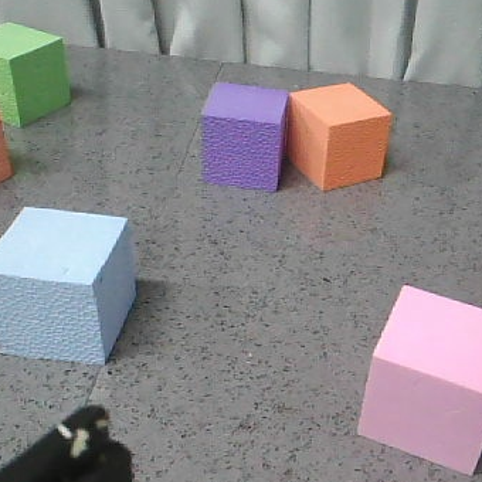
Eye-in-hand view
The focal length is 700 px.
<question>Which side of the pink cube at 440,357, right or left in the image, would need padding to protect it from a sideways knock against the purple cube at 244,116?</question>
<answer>left</answer>
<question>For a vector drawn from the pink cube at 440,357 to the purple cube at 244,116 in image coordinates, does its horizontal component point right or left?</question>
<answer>left</answer>
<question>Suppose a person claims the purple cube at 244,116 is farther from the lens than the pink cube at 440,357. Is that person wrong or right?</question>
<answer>right</answer>
